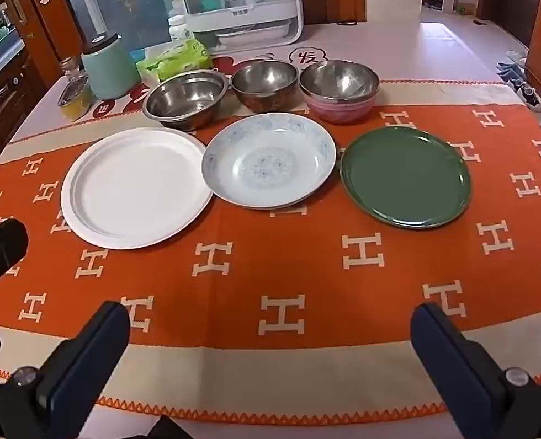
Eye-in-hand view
Q: Camera distance of the point at (30, 191) in cm?
A: 51.5
Q: Could you estimate how far the point at (443, 159) is from the camera in cm?
A: 41.5
Q: When you look at this photo, can you tell me which of the two, the point at (367, 61) or the point at (404, 324), is positioned farther away from the camera that took it?
A: point at (367, 61)
Q: Tell me the distance between the point at (30, 191) and the point at (367, 61). [cm]
A: 70.7
Q: Estimate how far from the lens the point at (179, 51) is. [cm]
A: 61.5
